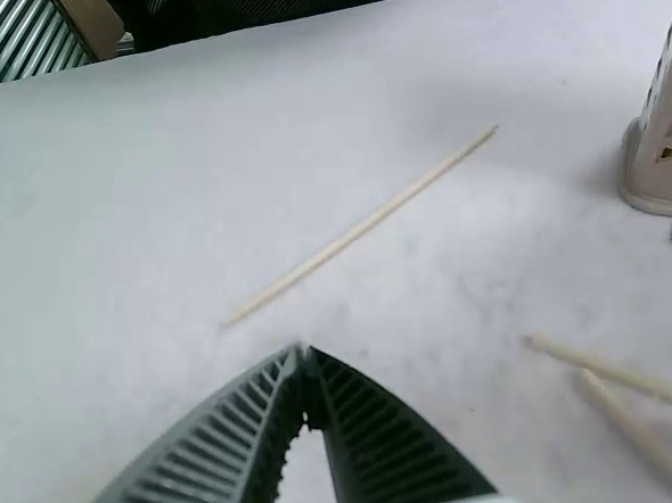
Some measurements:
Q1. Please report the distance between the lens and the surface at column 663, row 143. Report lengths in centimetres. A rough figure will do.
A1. ~23 cm

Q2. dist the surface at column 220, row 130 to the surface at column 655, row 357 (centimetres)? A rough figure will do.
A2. ~28 cm

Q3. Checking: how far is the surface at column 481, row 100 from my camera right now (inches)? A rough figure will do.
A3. ~13 in

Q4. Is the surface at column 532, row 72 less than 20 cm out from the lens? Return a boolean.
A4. false

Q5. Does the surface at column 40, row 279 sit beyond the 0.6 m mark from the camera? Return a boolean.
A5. false

